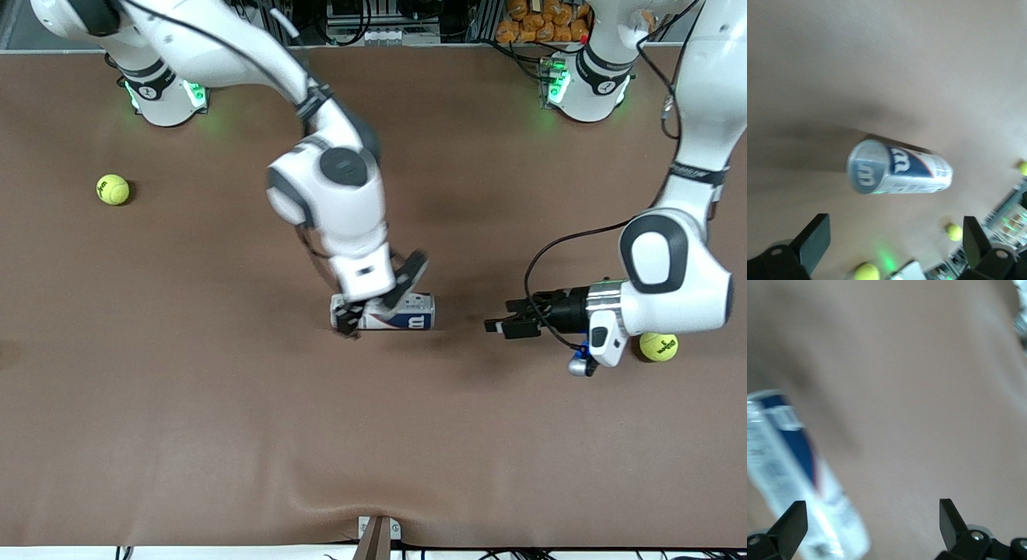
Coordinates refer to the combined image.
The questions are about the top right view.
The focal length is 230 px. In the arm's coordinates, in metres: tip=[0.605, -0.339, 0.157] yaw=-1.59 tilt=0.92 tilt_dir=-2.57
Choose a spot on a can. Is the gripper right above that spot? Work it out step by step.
Can: at (897, 169)
Spot straight below the gripper: (814, 113)
Gap right in the image ≈ 0.058 m
Gap up in the image ≈ -0.075 m
Image right, in the arm's axes = (cos(yaw), sin(yaw)) = (cos(-1.59), sin(-1.59)) = (-0.019, -1.000)
Image up, in the arm's axes = (-sin(yaw), cos(yaw)) = (1.000, -0.019)
Move = gap right * image right + gap up * image up = 0.058 * (-0.019, -1.000) + (-0.075) * (1.000, -0.019) = (-0.076, -0.057) m
Target = tip + move = (0.605, -0.339) + (-0.076, -0.057) = (0.529, -0.396) m
Length of the move = sqrt((-0.076)^2 + (-0.057)^2) = 0.095 m
Lined up (within 0.02 m)? 0.095 >= 0.02, so no
